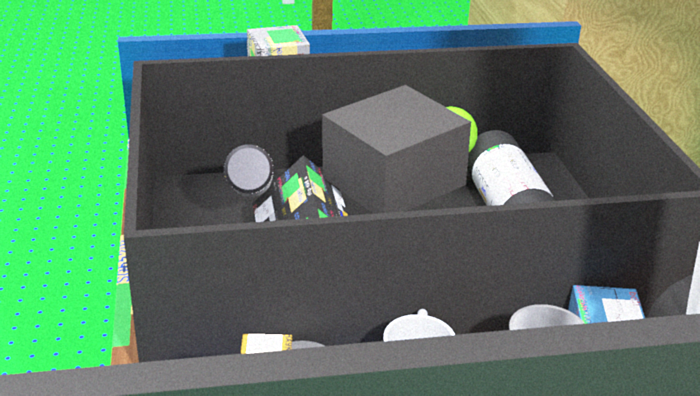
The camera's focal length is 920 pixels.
Query: Checking: how far is the can at column 248, row 170 from the box at column 395, row 150, in cm? Round it. Don't use digits.
Result: sixteen centimetres
Query: Which is further into the scene, the can at column 248, row 170 or the spot at pixel column 575, row 189?
Result: the spot at pixel column 575, row 189
Query: What is the distance between the spot at pixel column 163, row 87 and the spot at pixel column 223, row 183, measured point to point, in cm? Round it. Don't use digits.
Result: fifteen centimetres
